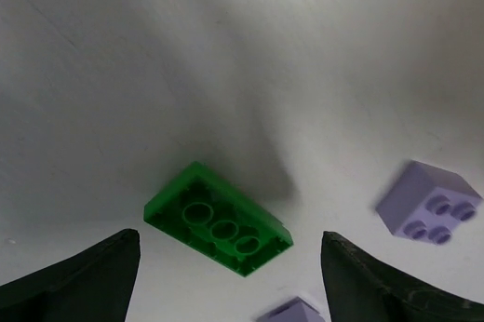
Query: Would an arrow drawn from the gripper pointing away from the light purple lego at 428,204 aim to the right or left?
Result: Left
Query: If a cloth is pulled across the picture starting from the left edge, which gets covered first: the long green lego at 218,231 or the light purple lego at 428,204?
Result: The long green lego
